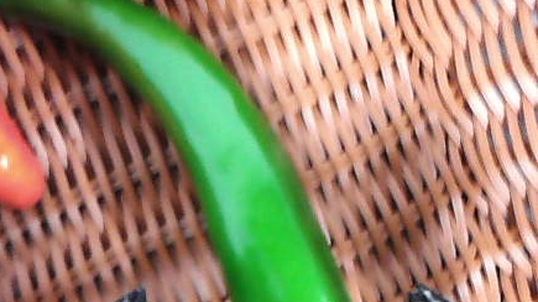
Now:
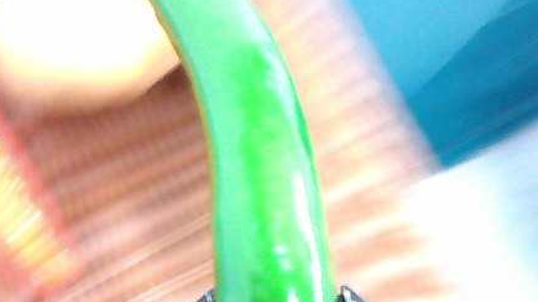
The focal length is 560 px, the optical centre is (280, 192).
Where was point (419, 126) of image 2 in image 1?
out of view
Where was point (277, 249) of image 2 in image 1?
moved
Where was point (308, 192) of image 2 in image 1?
moved
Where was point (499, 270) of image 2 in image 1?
out of view
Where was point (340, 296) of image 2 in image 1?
moved
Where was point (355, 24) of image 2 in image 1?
out of view
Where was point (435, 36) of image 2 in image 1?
out of view
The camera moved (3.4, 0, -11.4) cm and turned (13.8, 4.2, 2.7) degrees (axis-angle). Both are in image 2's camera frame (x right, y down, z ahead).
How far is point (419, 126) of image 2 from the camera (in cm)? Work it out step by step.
Same point in image 1: out of view, so can't triangulate
Estimated depth ≈ 31.0 cm
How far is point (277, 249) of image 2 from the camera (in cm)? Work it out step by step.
Same point in image 1: it moved, so can't triangulate
Estimated depth ≈ 10.4 cm
